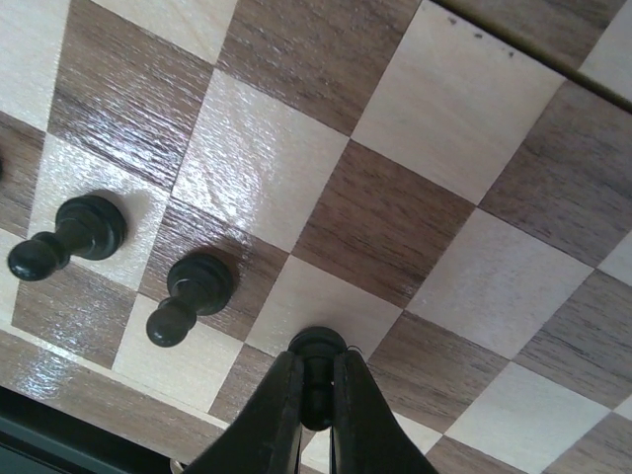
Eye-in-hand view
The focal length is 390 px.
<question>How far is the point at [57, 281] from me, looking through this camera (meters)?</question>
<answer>0.101 m</answer>
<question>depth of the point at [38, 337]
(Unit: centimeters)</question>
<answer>10.9 cm</answer>
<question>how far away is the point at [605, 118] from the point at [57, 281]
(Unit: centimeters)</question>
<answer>13.1 cm</answer>
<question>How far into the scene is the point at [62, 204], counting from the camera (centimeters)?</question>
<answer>8.8 cm</answer>
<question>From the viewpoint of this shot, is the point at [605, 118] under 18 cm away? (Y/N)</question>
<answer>Y</answer>
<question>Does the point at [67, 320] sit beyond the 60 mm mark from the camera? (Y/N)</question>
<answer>Y</answer>
